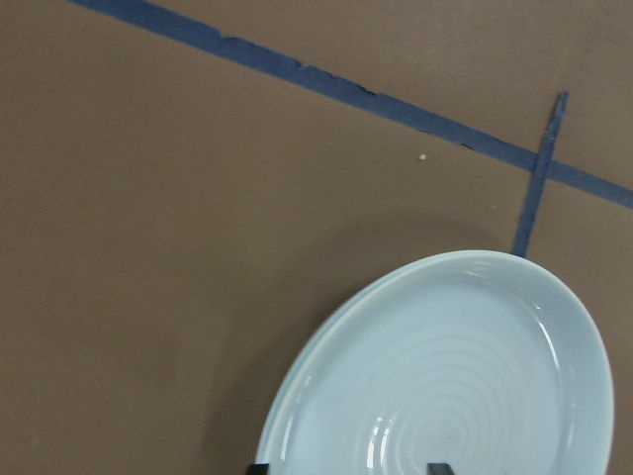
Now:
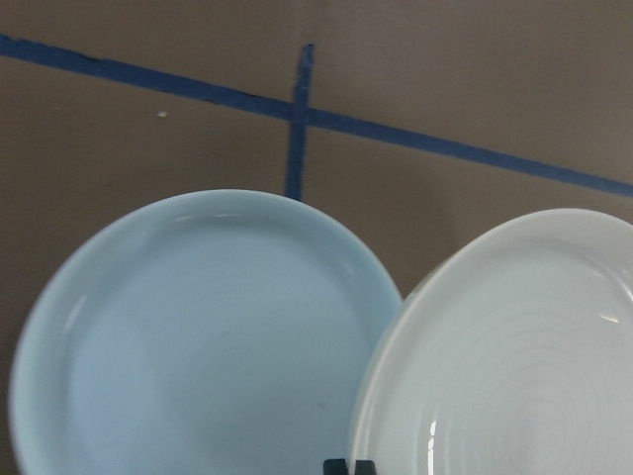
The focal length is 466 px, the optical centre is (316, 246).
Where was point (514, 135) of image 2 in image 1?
out of view
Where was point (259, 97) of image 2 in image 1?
[510, 145]
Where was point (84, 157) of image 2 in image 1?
[347, 195]
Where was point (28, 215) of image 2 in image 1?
[290, 248]
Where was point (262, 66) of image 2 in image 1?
[518, 113]
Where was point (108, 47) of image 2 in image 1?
[384, 81]
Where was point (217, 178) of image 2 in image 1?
[459, 227]
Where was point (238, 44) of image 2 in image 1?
[501, 87]
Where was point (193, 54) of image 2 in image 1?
[459, 95]
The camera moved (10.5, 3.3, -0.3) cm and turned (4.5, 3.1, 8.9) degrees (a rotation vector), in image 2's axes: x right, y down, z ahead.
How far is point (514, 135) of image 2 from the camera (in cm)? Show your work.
Same point in image 1: out of view, so can't triangulate
Estimated depth ~ 30.6 cm
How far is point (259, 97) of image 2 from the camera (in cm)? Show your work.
Same point in image 1: (510, 145)
Lens distortion: small
With the camera's turn undone = (510, 145) rotated by (-4.5, -3.1, -8.9) degrees = (464, 159)
Parallax in x = 464 - 259 = 205 px
Pixels from centre = 464 - 316 = 148 px
Depth = (focal length * move right - pixels from centre * move ahead) / parallax = (466 * 10.5 - 148 * (-0.3)) / 205 = (4893 - (-44.4)) / 205 = 4937.4 / 205 = 24.1 cm
